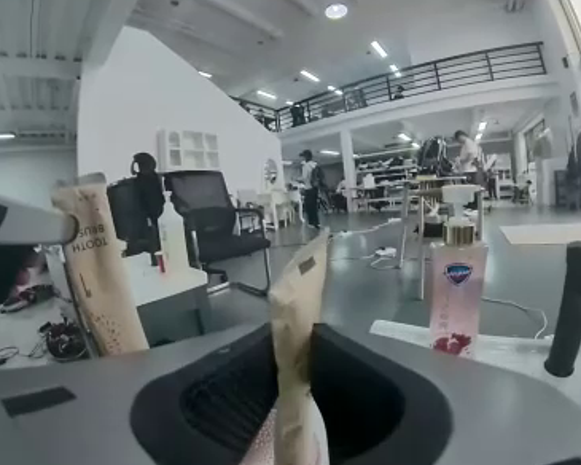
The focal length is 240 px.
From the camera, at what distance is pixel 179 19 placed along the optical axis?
413.7cm

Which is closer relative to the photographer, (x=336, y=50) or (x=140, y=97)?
(x=140, y=97)

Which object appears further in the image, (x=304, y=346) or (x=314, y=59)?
(x=314, y=59)

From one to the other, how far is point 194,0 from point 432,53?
5.311 m

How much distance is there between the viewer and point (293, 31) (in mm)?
4821

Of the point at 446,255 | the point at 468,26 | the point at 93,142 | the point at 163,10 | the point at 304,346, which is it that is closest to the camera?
the point at 304,346

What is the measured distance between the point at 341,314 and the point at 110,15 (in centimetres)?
269.5

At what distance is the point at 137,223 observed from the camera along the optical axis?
76.51 inches

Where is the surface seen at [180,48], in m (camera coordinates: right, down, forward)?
(-2.896, -4.624, 4.862)

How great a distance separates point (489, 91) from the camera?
3.272 m

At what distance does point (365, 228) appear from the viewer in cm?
374.9

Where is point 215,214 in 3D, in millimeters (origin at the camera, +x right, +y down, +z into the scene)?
(-562, -132, 1768)

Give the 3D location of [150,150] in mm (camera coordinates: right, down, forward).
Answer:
(-1995, -1118, 3028)

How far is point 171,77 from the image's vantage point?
3.179 meters

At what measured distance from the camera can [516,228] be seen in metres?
2.373

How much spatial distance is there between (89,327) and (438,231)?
1.496 metres

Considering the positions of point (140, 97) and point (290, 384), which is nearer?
point (290, 384)

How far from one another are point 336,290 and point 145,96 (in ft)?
11.863

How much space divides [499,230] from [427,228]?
216.5 centimetres

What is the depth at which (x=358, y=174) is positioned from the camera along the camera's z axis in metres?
5.635

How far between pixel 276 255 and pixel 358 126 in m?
3.947

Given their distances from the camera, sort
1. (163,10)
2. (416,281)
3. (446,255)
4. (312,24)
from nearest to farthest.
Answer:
(446,255) → (416,281) → (163,10) → (312,24)

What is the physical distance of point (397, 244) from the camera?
2.619 m
